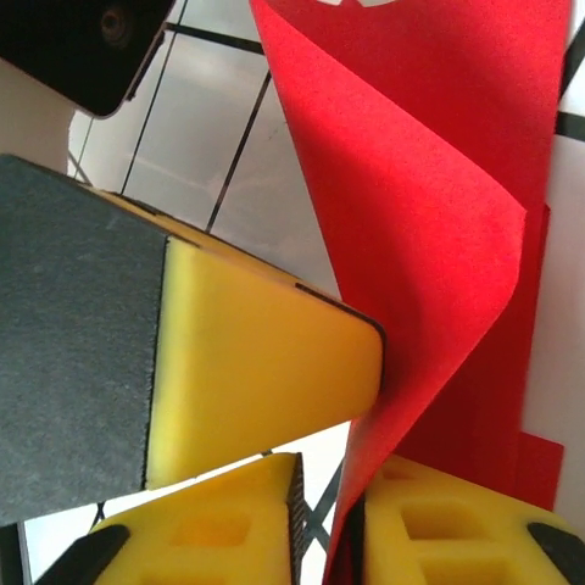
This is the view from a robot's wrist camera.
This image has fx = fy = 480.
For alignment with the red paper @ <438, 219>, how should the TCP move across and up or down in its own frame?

2.1 centimetres right / 4.5 centimetres up

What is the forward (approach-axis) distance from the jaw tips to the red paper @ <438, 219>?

1.9 centimetres

